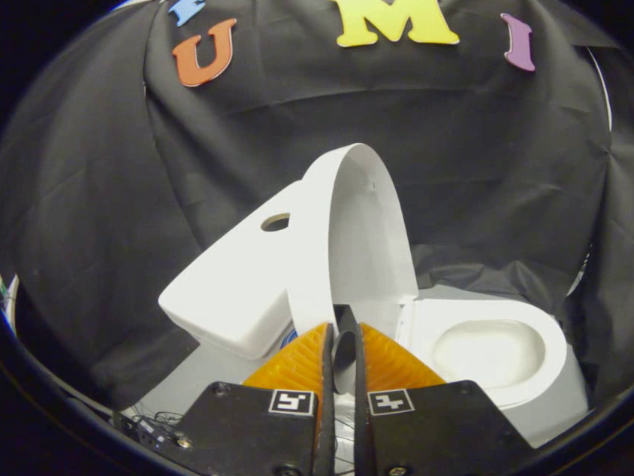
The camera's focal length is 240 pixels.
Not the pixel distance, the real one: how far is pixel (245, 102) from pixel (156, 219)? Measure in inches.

Approx. 30.0 inches

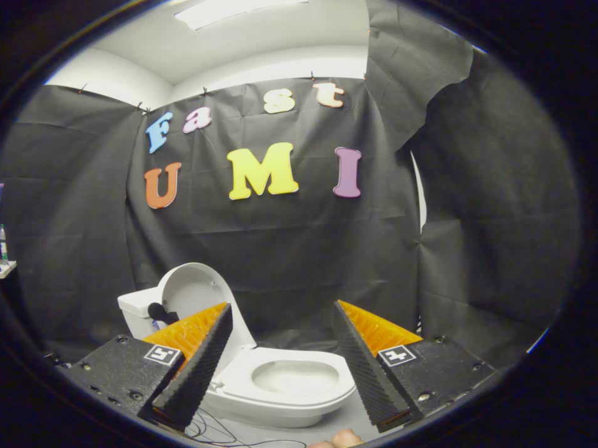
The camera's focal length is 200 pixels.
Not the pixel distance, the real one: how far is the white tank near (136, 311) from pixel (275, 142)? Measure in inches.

Approx. 44.5 inches

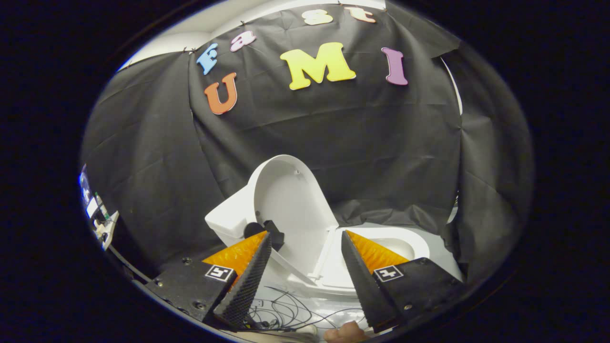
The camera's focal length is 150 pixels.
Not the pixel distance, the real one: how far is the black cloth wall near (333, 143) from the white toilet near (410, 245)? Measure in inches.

Approx. 31.7 inches

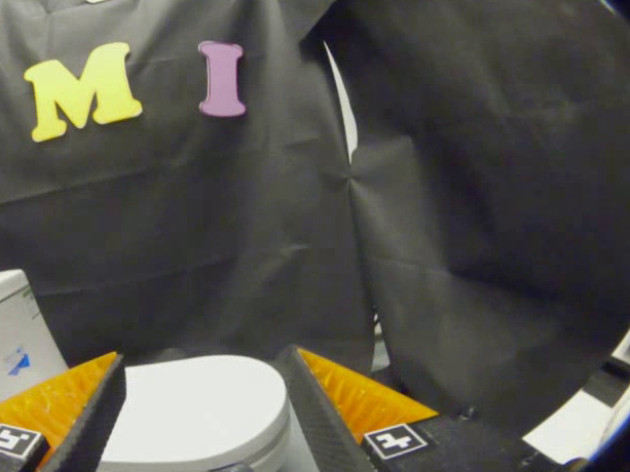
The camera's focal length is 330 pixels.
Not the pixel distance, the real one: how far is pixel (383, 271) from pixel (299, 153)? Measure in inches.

Approx. 20.4 inches

